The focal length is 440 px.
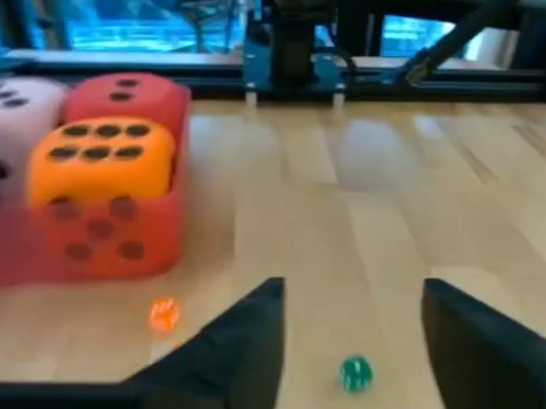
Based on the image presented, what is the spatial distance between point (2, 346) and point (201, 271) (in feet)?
0.41

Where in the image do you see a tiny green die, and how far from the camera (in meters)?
(356, 372), 0.238 meters

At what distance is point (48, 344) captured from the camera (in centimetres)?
26.8

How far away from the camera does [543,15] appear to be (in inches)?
32.47

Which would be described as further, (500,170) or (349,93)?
(349,93)

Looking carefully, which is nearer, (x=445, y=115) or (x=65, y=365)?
(x=65, y=365)

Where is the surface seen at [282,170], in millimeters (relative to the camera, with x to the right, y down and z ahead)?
(10, -33, 433)

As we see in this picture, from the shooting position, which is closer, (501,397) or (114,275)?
(501,397)

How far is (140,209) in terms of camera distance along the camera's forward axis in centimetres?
26.8

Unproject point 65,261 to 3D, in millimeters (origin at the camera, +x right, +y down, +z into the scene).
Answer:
(-125, 35, 277)

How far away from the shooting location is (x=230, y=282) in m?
0.31

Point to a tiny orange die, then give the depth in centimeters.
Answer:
(164, 313), 27.7 centimeters

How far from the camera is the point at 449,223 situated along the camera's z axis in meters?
0.37

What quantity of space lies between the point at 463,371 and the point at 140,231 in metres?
0.23

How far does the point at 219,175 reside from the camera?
1.391 ft

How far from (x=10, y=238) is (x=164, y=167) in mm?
97

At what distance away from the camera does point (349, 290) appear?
30.4 cm

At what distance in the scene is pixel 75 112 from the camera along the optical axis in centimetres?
33.6

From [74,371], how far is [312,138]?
32.8 centimetres
